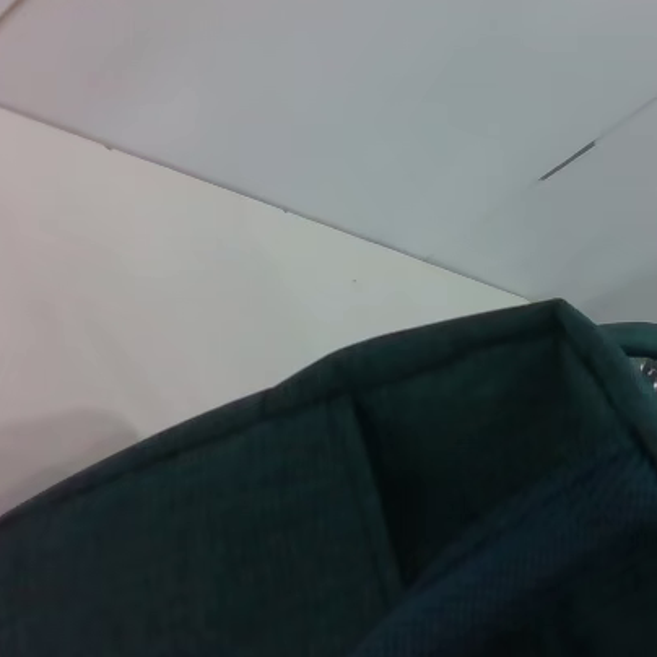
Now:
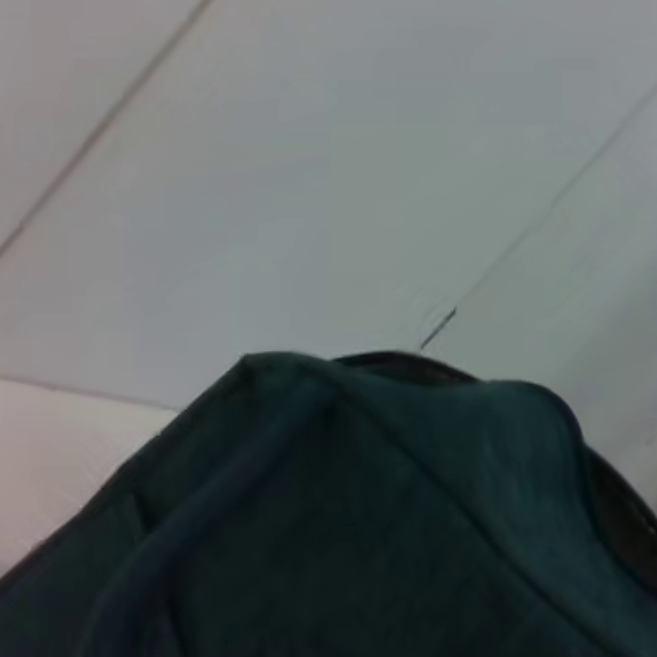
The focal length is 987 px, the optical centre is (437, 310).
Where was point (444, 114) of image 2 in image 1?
out of view
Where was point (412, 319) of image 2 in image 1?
[538, 152]
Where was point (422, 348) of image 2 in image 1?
[542, 180]
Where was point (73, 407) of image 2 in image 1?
[127, 175]
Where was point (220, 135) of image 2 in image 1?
out of view
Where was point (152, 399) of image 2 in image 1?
[222, 180]
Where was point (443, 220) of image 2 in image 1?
[609, 33]
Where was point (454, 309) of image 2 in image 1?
[591, 143]
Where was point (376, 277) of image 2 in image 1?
[512, 88]
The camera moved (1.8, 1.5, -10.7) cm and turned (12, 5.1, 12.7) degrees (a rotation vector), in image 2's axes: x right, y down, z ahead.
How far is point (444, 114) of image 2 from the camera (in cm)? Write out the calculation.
Same point in image 1: out of view, so can't triangulate
Depth ~ 60.2 cm
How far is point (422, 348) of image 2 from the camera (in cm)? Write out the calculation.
Same point in image 1: (542, 180)
Lens distortion: small
With the camera's turn undone = (542, 180) rotated by (-12, -5.1, -12.7) degrees = (446, 376)
Disparity in y = 376 - 348 = 28 px
Pixels from centre = 376 - 310 = 66 px
Depth = (focal length * move down - pixels from centre * move ahead) / disparity = (987 * 1.5 - 66 * (-10.7)) / 28 = (1480.5 - (-706.2)) / 28 = 2186.7 / 28 = 78.1 cm
